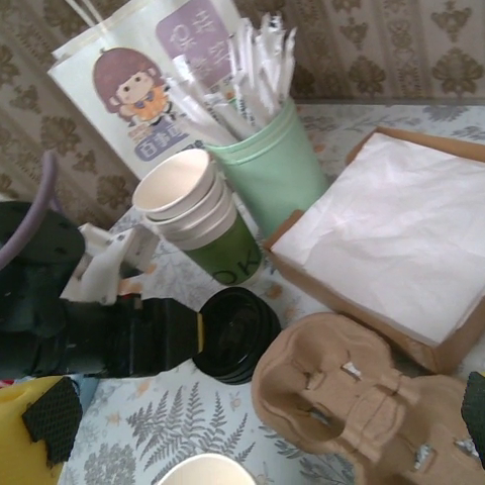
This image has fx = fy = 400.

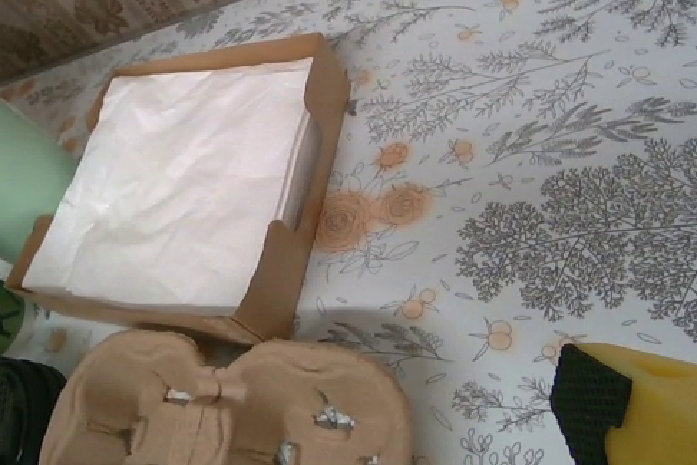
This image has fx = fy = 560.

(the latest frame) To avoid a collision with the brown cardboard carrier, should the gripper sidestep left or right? right
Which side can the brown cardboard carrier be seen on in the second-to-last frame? right
